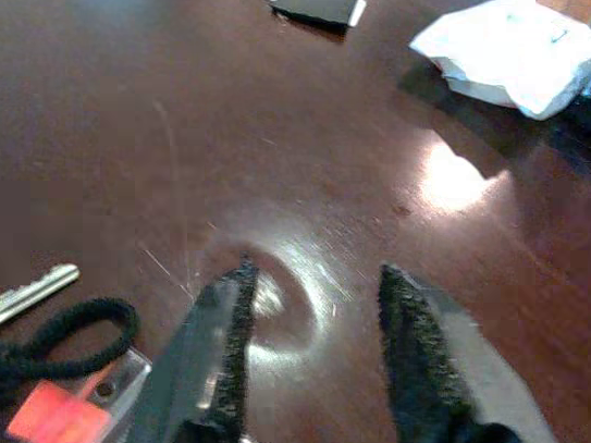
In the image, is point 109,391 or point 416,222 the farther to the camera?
point 416,222

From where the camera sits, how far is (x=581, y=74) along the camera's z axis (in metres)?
0.322

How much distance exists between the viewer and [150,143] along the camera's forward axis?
239 mm

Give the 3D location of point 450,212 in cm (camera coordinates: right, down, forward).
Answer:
(8.8, -0.5, 25.7)

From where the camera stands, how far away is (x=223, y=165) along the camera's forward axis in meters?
0.241

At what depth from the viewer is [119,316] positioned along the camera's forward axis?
17.5 centimetres

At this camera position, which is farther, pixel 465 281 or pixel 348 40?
pixel 348 40

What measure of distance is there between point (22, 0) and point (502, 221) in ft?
1.137

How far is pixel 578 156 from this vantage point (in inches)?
12.62

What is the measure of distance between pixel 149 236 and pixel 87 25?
18.6 centimetres

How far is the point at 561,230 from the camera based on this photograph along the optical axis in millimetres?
267

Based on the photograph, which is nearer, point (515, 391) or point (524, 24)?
point (515, 391)

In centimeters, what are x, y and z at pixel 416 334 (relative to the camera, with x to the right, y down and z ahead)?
(2.4, 2.2, 8.8)

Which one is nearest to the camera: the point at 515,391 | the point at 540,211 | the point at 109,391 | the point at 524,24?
the point at 515,391

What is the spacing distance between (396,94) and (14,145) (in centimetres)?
24.8

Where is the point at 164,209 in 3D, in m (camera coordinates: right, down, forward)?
(-0.064, -0.006, 0.213)

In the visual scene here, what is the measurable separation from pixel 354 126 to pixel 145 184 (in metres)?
0.140

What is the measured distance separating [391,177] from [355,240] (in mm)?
57

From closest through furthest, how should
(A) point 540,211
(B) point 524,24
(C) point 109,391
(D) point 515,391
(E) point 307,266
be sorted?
(D) point 515,391
(C) point 109,391
(E) point 307,266
(A) point 540,211
(B) point 524,24

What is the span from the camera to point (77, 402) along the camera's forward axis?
5.94 inches

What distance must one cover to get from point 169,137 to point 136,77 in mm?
58

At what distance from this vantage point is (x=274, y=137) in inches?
10.43

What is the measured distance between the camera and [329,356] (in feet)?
0.605
